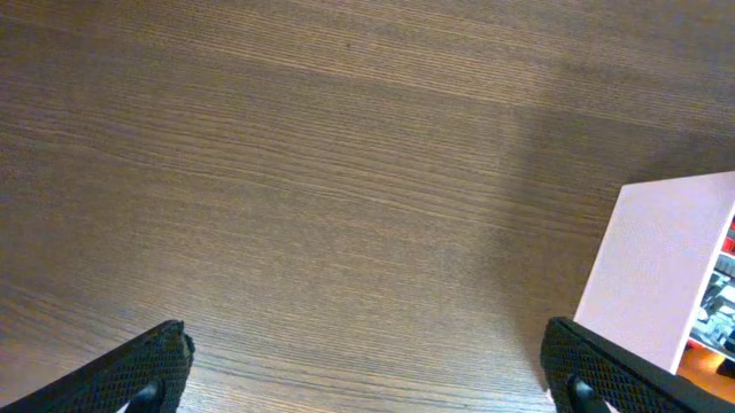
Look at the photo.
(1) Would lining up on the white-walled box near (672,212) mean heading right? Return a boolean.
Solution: true
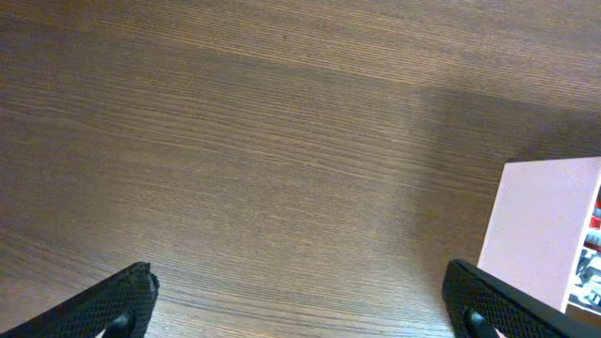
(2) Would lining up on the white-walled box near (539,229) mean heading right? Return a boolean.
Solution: true
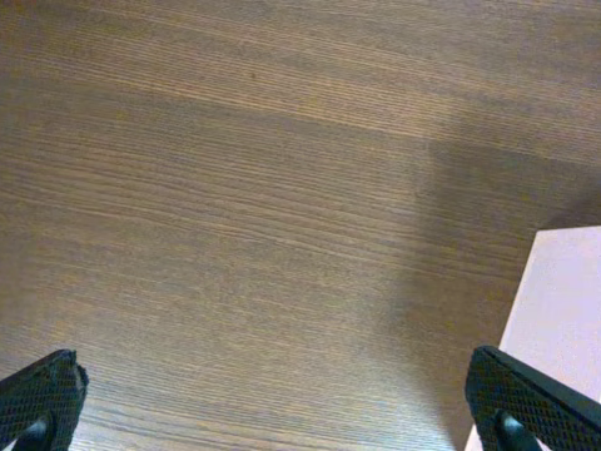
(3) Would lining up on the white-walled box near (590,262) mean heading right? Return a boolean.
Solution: true
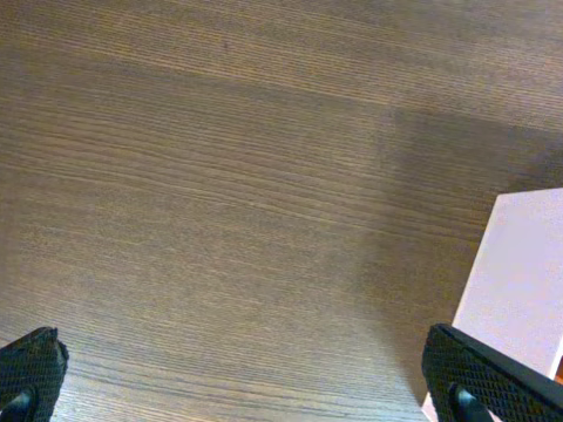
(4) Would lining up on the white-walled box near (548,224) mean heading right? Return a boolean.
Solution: true
